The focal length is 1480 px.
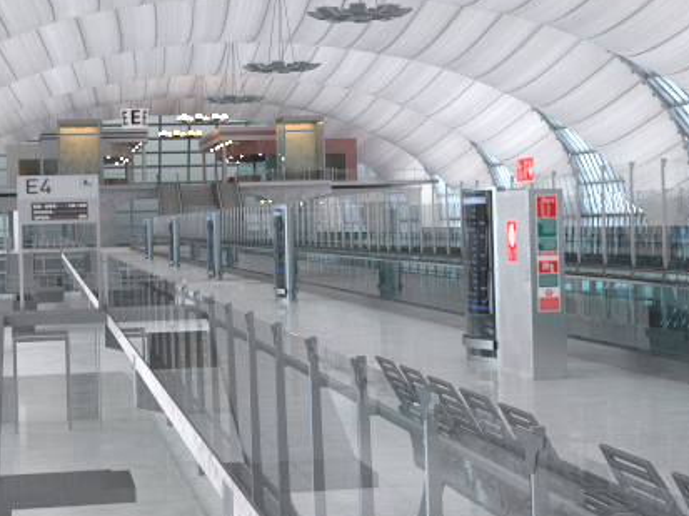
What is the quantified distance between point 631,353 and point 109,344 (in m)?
15.9

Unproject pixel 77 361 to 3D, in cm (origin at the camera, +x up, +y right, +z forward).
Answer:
(-335, -867, 4795)

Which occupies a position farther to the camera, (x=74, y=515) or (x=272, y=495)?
(x=74, y=515)

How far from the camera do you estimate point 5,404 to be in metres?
47.5

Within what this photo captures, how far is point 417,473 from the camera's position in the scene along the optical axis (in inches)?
178

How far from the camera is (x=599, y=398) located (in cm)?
1262

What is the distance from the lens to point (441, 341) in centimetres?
1882

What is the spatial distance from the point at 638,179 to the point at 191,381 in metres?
8.77

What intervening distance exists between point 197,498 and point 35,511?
398 cm

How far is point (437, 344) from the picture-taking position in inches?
722

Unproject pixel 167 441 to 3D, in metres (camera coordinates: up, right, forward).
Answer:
(-5.65, -5.45, 45.61)

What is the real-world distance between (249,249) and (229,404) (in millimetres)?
33588

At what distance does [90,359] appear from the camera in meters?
48.0

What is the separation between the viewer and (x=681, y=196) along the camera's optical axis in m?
17.3

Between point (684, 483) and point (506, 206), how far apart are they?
1109 centimetres

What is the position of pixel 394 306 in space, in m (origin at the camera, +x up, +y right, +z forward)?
(-0.80, 0.83, 24.69)

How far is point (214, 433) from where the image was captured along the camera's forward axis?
10.0m

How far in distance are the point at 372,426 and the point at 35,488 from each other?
16.5 meters

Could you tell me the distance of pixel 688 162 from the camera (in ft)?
56.2
